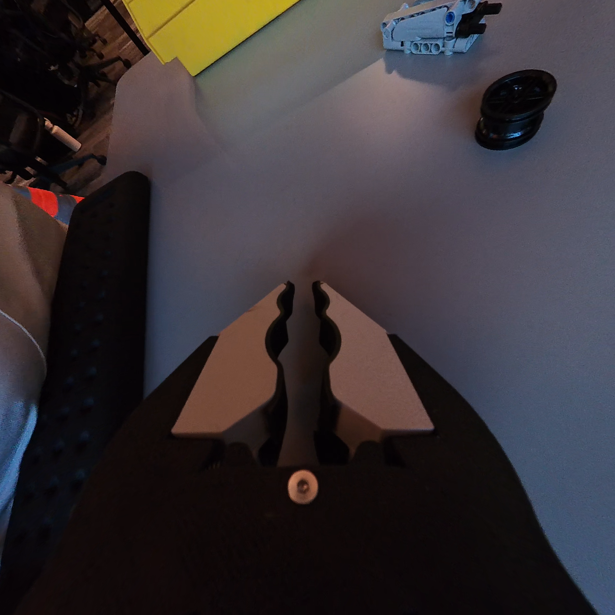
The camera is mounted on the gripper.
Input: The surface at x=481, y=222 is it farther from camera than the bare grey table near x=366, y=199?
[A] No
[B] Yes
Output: A
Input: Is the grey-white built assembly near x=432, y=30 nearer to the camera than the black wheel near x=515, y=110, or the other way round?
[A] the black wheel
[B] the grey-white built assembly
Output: A
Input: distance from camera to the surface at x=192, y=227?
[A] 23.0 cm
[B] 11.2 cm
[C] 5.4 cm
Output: A
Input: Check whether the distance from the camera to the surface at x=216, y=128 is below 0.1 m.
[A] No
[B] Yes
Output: A
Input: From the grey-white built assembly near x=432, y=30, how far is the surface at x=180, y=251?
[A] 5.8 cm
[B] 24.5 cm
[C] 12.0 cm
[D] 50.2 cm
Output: B
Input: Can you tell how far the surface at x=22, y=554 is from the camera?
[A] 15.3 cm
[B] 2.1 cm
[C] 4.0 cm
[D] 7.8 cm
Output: A
